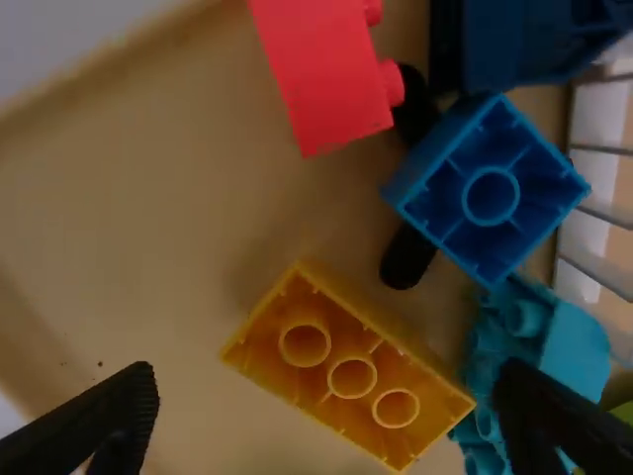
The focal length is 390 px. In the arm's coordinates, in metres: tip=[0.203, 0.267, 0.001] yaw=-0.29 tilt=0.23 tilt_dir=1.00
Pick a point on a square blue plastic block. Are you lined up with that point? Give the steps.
Square blue plastic block: at (491, 197)
Where the gripper would land: (323, 356)
Offset right in the image ~ 0.041 m
Offset up in the image ~ 0.044 m
Image right, in the arm's axes = (cos(yaw), sin(yaw)) = (cos(-0.29), sin(-0.29)) = (0.958, -0.286)
Image up, in the arm's axes = (-sin(yaw), cos(yaw)) = (0.286, 0.958)
Move = offset right * image right + offset up * image up = 0.041 * (0.958, -0.286) + 0.044 * (0.286, 0.958) = (0.052, 0.030) m
Target = tip + move = (0.203, 0.267) + (0.052, 0.030) = (0.255, 0.297) m
Distance to move = sqrt(0.052**2 + 0.030**2) = 0.060 m
Lined up (within 0.02 m)? 0.060 >= 0.02, so no
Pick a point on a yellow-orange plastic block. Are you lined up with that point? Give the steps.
Yellow-orange plastic block: at (354, 376)
Where the gripper would land: (323, 356)
Offset right in the image ~ 0.010 m
Offset up in the image ~ -0.009 m
Image right, in the arm's axes = (cos(yaw), sin(yaw)) = (cos(-0.29), sin(-0.29)) = (0.958, -0.286)
Image up, in the arm's axes = (-sin(yaw), cos(yaw)) = (0.286, 0.958)
Move = offset right * image right + offset up * image up = 0.010 * (0.958, -0.286) + (-0.009) * (0.286, 0.958) = (0.007, -0.011) m
Target = tip + move = (0.203, 0.267) + (0.007, -0.011) = (0.210, 0.256) m
Distance to move = sqrt(0.007**2 + (-0.011)**2) = 0.013 m
Lined up (within 0.02 m)? 0.013 < 0.02, so yes
